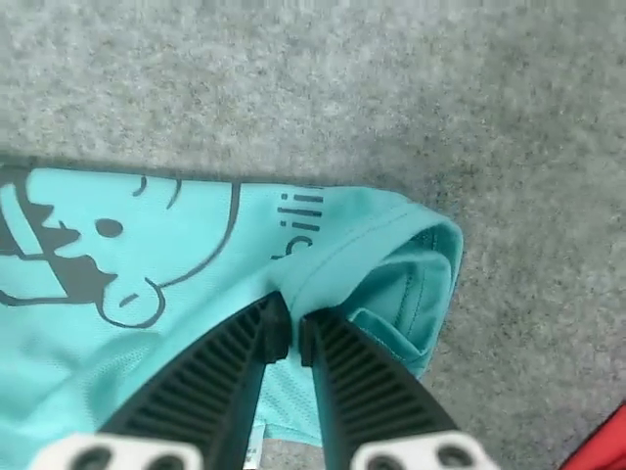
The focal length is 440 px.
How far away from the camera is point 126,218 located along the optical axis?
0.182 m

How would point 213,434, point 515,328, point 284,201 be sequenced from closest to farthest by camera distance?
point 213,434, point 284,201, point 515,328

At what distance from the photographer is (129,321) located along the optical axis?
188 mm

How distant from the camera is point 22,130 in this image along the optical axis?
18.9cm

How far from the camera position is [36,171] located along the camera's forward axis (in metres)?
0.185

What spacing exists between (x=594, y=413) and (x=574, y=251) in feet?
0.271

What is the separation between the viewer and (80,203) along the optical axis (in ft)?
0.594

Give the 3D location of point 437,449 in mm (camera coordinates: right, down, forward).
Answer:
(19, 36, 74)

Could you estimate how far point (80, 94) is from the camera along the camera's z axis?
187 mm

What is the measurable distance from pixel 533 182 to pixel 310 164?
0.099 meters

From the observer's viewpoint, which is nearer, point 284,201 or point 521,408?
point 284,201

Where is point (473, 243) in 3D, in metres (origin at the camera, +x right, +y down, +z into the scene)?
(0.068, 0.004, 0.199)

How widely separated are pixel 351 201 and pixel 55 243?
124 mm

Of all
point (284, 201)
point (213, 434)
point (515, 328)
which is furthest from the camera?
point (515, 328)

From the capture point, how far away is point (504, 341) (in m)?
0.209

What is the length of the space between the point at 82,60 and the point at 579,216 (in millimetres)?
225

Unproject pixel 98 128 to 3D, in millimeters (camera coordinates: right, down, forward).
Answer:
(-96, -45, 189)

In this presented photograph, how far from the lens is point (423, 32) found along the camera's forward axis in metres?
0.183

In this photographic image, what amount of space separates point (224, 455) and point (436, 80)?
0.163 metres

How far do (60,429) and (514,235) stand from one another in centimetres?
21.3

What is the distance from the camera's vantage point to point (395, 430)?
0.082 meters

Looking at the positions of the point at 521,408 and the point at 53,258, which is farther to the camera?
the point at 521,408

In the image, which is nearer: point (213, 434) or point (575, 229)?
point (213, 434)
